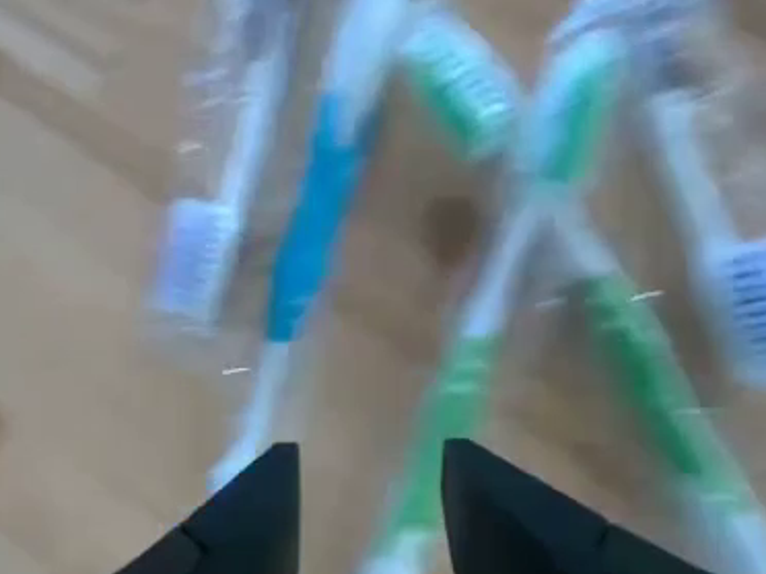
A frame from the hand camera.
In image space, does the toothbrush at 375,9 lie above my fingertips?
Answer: yes
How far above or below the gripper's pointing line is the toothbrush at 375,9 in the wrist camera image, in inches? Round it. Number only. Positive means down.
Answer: -3
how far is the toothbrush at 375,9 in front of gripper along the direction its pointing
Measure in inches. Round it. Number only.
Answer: 3
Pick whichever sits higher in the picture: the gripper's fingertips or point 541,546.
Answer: the gripper's fingertips
